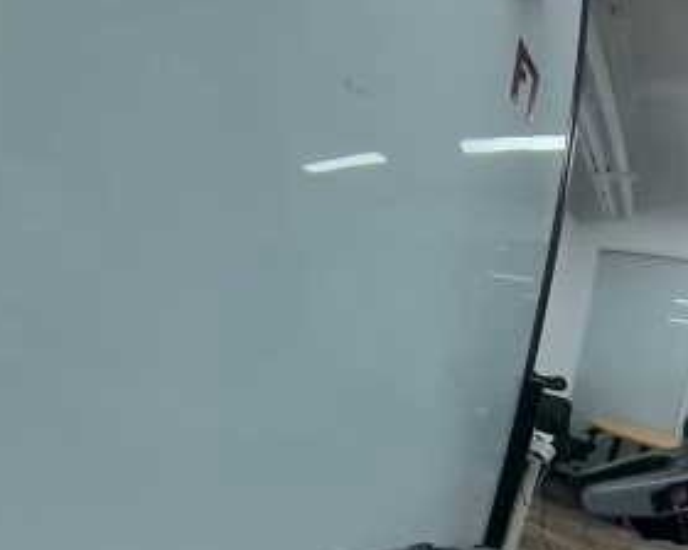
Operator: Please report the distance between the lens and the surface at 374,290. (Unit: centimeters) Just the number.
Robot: 17.3
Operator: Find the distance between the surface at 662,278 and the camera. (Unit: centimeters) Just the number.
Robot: 266.0
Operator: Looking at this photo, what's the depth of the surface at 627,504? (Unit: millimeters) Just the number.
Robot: 205
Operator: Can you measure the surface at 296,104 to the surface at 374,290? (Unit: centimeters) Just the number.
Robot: 8.4
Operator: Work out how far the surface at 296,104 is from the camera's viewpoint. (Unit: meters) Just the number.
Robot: 0.136
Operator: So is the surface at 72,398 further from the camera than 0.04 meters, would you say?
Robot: yes
